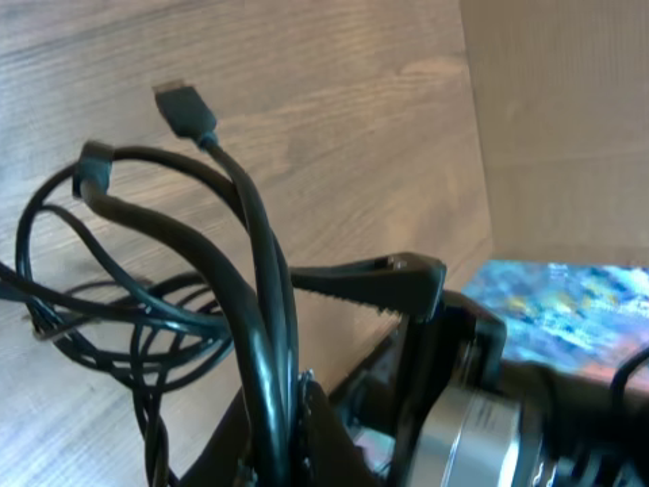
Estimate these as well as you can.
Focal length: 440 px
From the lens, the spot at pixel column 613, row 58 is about 73.7 centimeters away.
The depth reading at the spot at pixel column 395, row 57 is 67.9 centimeters.
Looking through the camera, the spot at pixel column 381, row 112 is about 65.4 centimeters away.
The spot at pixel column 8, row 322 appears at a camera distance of 30.2 centimeters.
